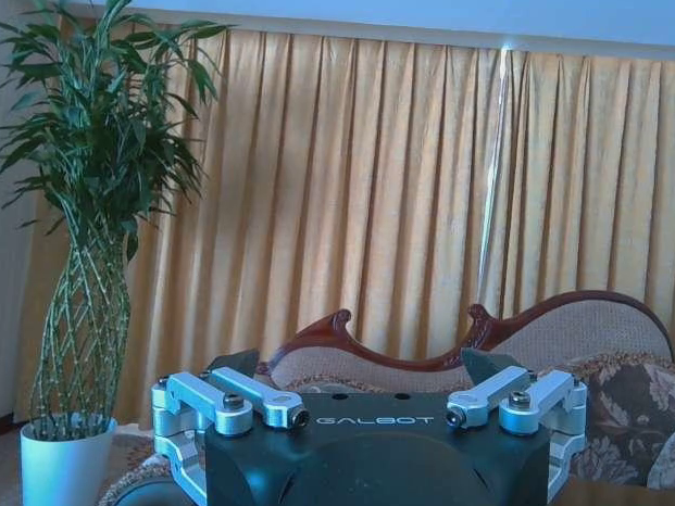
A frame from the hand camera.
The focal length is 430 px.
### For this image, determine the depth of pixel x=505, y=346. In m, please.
1.75 metres

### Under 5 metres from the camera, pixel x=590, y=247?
yes

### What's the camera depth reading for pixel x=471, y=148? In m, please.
2.34 metres

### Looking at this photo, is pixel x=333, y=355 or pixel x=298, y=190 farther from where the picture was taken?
pixel x=298, y=190

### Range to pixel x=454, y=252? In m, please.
2.31 metres

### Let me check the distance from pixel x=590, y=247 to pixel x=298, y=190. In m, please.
1.64 metres

